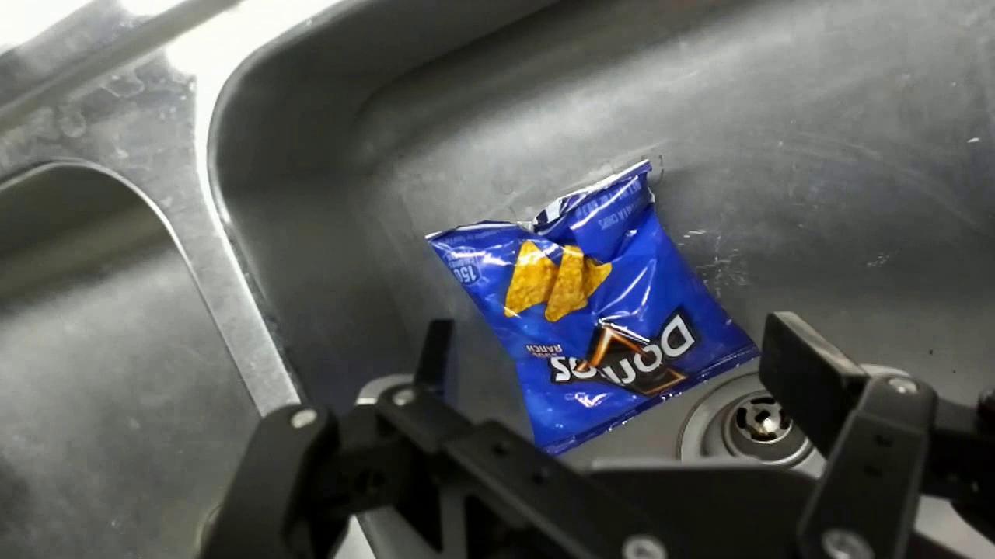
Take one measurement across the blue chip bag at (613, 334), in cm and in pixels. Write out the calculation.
True size ≈ 11.7 cm
Endpoints: (546, 208), (651, 405)
Size in the image = √((651 - 546)² + (405 - 208)²) = 223 px
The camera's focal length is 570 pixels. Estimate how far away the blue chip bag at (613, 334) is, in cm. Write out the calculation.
Distance from the camera = focal length · true size / size in the image = 570 · 11.7 / 223 = 29.9 cm
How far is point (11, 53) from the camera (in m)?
0.218
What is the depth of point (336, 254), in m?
0.286
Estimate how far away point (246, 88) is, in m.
0.215
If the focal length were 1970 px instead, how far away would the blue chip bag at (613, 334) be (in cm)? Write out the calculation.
Distance from the camera = focal length · true size / size in the image = 1970 · 11.7 / 223 = 103.4 cm
